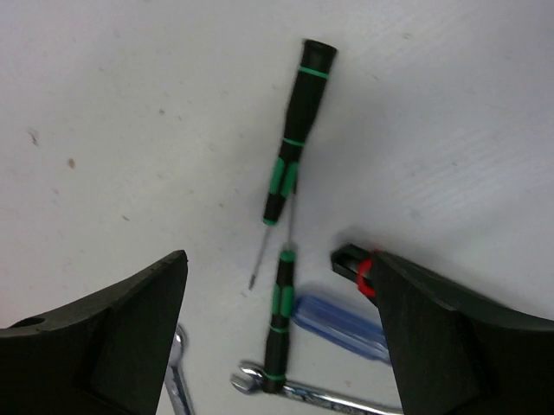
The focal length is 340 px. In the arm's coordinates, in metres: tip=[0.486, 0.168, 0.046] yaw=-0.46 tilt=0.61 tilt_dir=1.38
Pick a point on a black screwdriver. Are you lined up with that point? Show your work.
Black screwdriver: pixel (318, 55)
Where the gripper would land if it went straight down: (295, 224)
Offset right in the picture ≈ 0.013 m
Offset up in the picture ≈ 0.091 m
Picture right, in the arm's axes = (cos(yaw), sin(yaw)) = (cos(-0.46), sin(-0.46)) = (0.896, -0.444)
Picture up, in the arm's axes = (-sin(yaw), cos(yaw)) = (0.444, 0.896)
Move = offset right × picture right + offset up × picture up = 0.013 × (0.896, -0.444) + 0.091 × (0.444, 0.896) = (0.052, 0.076) m
Target = tip + move = (0.486, 0.168) + (0.052, 0.076) = (0.538, 0.244) m
Distance to move = √(0.052² + 0.076²) = 0.092 m
Lined up (within 0.02 m)? 0.092 ≥ 0.02, so no
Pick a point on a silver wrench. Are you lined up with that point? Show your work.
Silver wrench: pixel (248, 384)
Where the gripper would land if it went straight down: (295, 224)
Offset right in the picture ≈ -0.033 m
Offset up in the picture ≈ -0.122 m
Picture right, in the arm's axes = (cos(yaw), sin(yaw)) = (cos(-0.46), sin(-0.46)) = (0.896, -0.444)
Picture up, in the arm's axes = (-sin(yaw), cos(yaw)) = (0.444, 0.896)
Move = offset right × picture right + offset up × picture up = -0.033 × (0.896, -0.444) + (-0.122) × (0.444, 0.896) = (-0.084, -0.095) m
Target = tip + move = (0.486, 0.168) + (-0.084, -0.095) = (0.402, 0.073) m
Distance to move = √((-0.084)² + (-0.095)²) = 0.127 m
Lined up (within 0.02 m)? 0.127 ≥ 0.02, so no
